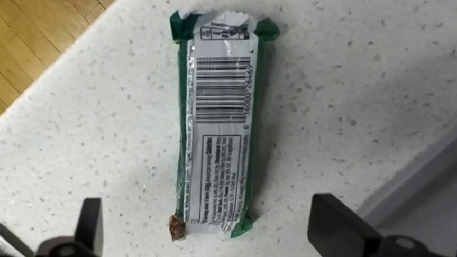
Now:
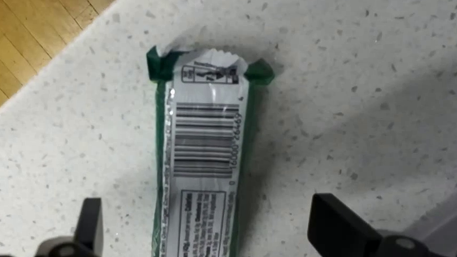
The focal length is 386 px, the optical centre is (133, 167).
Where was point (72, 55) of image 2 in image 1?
[104, 25]
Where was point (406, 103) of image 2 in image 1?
[396, 54]
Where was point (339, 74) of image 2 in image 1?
[336, 31]
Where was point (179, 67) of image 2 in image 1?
[198, 28]
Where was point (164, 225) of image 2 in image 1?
[188, 168]
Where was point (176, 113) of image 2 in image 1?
[197, 67]
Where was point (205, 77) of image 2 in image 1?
[221, 35]
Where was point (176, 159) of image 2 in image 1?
[198, 107]
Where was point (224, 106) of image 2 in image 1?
[237, 59]
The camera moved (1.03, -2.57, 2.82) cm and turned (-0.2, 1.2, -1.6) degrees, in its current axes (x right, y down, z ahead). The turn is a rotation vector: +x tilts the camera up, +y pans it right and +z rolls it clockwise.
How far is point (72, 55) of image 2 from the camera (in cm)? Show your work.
Match in image 1: (104, 25)
Lens distortion: small
Without the rotation = (104, 25) rotated by (0.2, -1.2, 1.6) degrees = (100, 22)
Parallax in y = 22 − 55 = -33 px
Pixels from centre = 22 − 167 = -145 px
Depth = (focal length × move down − pixels from centre × move ahead) ÷ parallax = (386 × (-2.57) − (-145) × 2.82) ÷ (-33) = (-992.02 − (-408.9)) ÷ (-33) = -583.12 ÷ (-33) = 17.7 cm
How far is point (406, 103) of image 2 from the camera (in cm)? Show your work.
Match in image 1: (396, 54)
Lens distortion: small
Without the rotation = (396, 54) rotated by (0.2, -1.2, 1.6) degrees = (388, 61)
Parallax in y = 61 − 103 = -42 px
Pixels from centre = 61 − 167 = -106 px
Depth = (focal length × move down − pixels from centre × move ahead) ÷ parallax = (386 × (-2.57) − (-106) × 2.82) ÷ (-42) = (-992.02 − (-298.92)) ÷ (-42) = -693.1 ÷ (-42) = 16.5 cm
